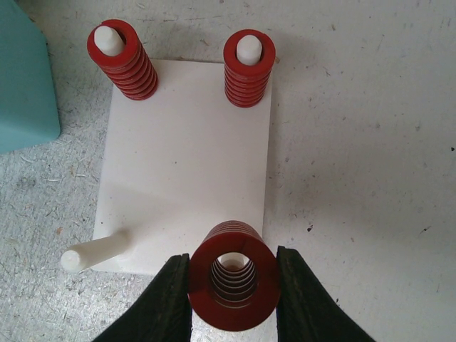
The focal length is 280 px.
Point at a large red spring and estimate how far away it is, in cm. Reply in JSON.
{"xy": [130, 70], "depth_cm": 17.0}
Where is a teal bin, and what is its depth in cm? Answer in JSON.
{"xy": [29, 115], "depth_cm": 17.9}
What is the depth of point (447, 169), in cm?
21.2
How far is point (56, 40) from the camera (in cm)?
23.0
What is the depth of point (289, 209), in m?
0.210
